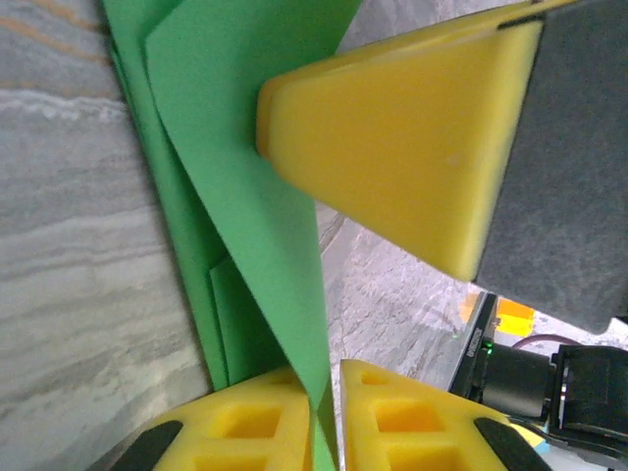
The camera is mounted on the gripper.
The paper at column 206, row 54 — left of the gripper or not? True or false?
true
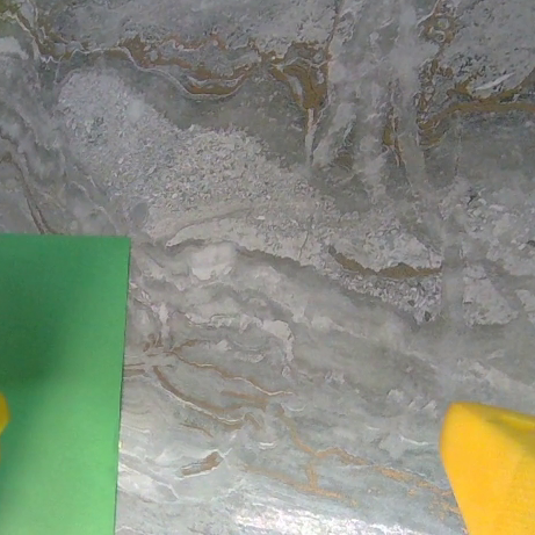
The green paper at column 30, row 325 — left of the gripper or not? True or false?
true
